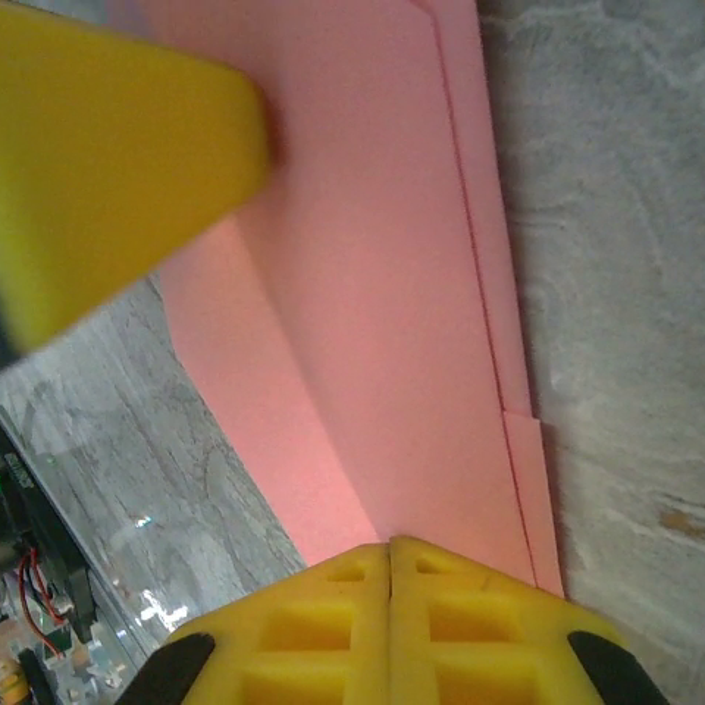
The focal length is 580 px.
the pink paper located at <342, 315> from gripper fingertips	4 cm
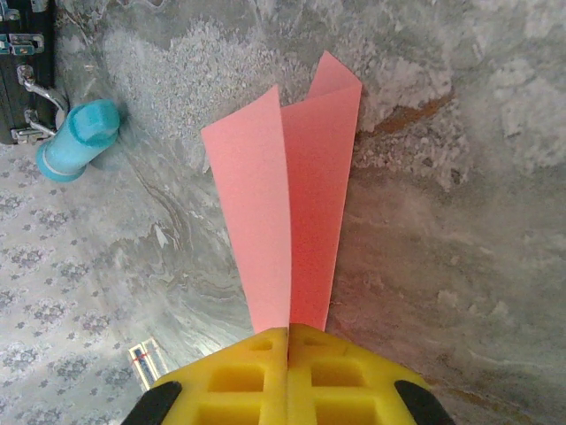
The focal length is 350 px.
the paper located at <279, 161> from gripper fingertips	6 cm
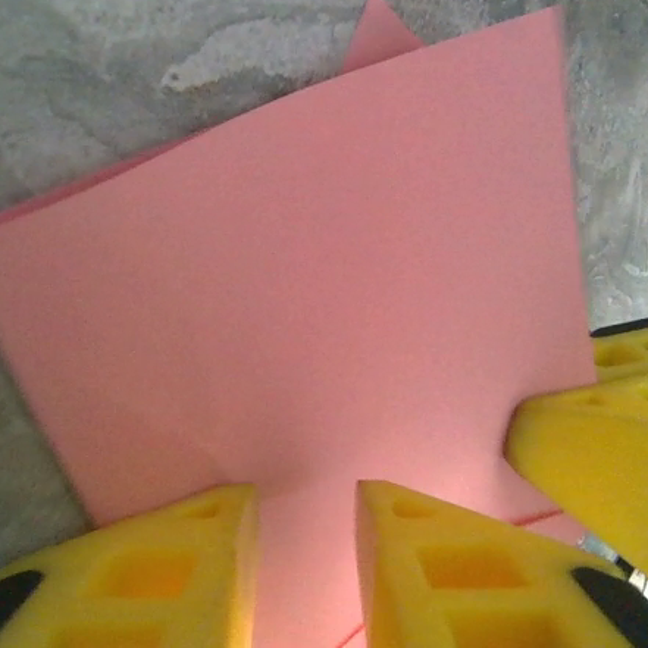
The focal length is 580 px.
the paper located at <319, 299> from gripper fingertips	3 cm
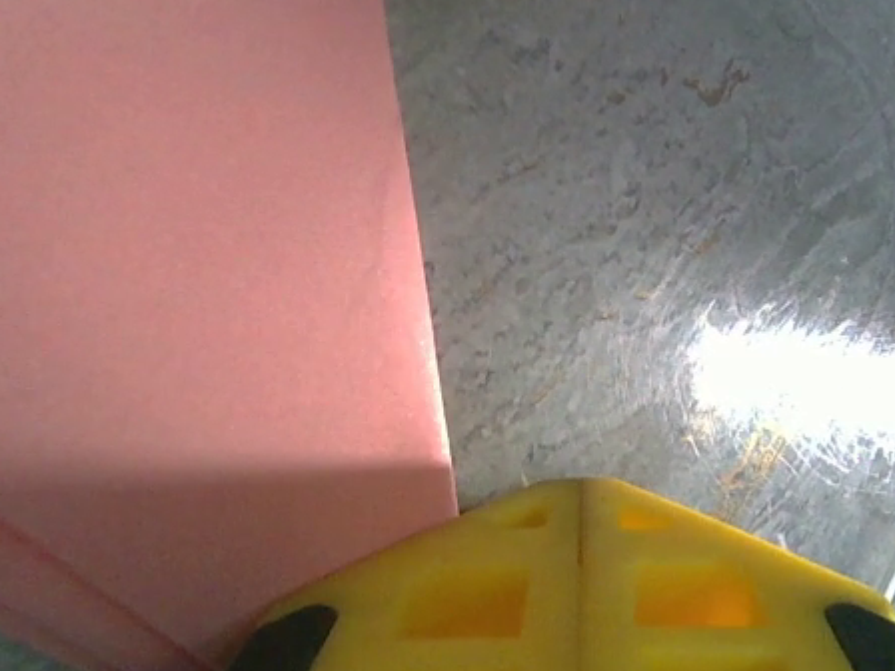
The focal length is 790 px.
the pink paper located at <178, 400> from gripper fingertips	5 cm
